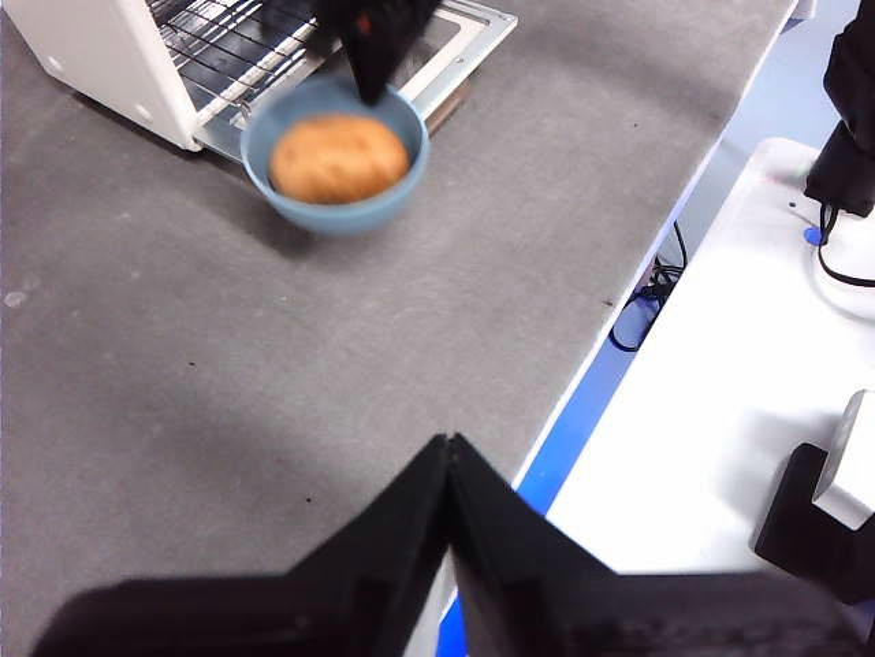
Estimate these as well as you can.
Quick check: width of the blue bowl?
13.2cm

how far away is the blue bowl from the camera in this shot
47.7cm

